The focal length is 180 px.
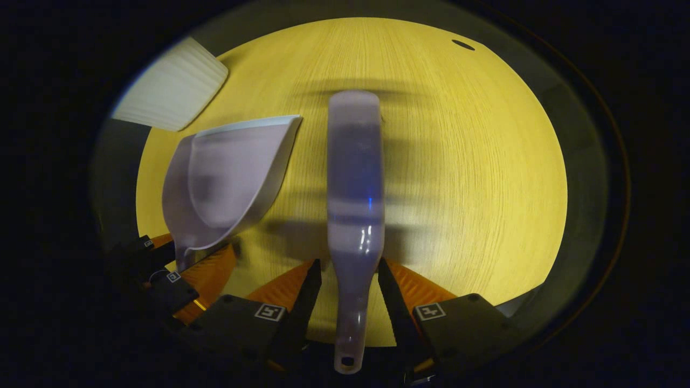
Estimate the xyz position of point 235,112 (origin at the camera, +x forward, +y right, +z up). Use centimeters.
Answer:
(16.1, -15.4, 14.0)

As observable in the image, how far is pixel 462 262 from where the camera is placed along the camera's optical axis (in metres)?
0.133

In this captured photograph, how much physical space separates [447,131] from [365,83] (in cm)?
10.4

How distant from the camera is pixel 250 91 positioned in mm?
158

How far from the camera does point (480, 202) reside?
13.1cm

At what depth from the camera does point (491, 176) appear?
12.9cm

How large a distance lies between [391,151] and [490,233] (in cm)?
14.0

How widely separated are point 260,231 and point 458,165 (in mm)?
208

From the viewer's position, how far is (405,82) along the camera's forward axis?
13.5cm

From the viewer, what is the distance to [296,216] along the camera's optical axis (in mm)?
152

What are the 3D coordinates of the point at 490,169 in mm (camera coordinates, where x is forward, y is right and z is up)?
(129, 147, 40)

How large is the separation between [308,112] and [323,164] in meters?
0.069

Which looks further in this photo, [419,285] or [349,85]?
[349,85]

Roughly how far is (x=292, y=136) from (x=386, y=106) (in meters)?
0.096

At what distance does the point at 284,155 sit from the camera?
141mm

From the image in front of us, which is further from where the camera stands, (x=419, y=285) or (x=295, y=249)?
(x=295, y=249)

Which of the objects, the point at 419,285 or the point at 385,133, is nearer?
the point at 419,285

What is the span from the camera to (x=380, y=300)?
14.4cm

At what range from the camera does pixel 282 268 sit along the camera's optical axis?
15.4cm

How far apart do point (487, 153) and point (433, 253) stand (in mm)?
132

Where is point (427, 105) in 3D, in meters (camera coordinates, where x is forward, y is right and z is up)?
(0.134, 0.080, 0.112)
